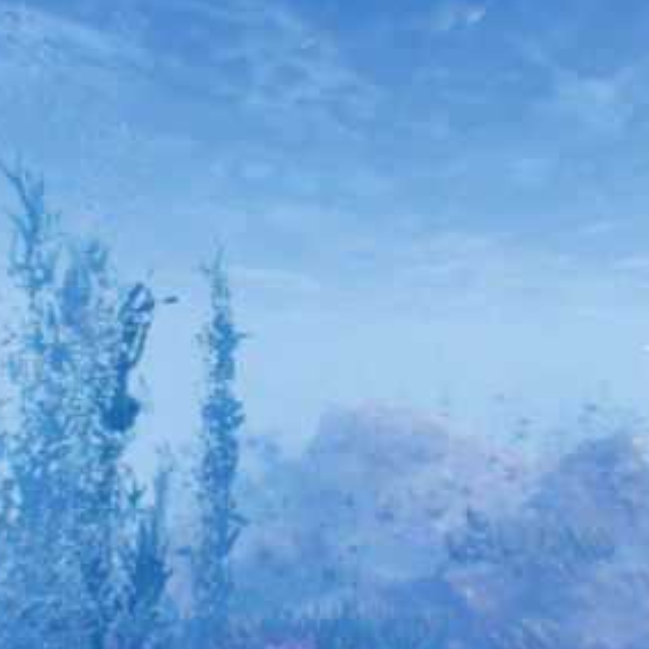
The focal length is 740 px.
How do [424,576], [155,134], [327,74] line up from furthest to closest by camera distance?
[155,134]
[327,74]
[424,576]

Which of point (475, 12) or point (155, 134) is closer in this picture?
point (475, 12)

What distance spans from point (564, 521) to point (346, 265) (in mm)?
24259

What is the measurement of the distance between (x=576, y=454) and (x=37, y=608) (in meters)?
10.5

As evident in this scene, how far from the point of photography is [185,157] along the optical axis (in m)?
23.3

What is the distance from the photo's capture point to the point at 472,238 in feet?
99.3

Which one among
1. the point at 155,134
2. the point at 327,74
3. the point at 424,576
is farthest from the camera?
the point at 155,134

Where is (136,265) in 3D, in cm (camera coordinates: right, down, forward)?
(-956, -279, 3845)

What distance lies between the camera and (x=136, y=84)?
18716 mm

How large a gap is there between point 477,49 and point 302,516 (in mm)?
14644

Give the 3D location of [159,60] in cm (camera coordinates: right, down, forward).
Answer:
(-371, -587, 1754)

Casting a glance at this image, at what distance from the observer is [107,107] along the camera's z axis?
2009 cm

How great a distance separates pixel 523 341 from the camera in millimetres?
58125

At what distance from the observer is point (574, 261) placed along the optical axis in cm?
3299

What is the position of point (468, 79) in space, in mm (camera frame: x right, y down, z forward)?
(3335, -5525, 17548)

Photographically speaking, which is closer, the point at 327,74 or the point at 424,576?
the point at 424,576

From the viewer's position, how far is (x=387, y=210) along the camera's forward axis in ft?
89.7

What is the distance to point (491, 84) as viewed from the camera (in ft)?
58.0

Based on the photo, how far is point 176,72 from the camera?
59.1 ft

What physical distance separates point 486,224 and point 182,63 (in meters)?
14.5

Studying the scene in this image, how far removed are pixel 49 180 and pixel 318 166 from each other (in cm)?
964

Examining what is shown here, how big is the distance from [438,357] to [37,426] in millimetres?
61483
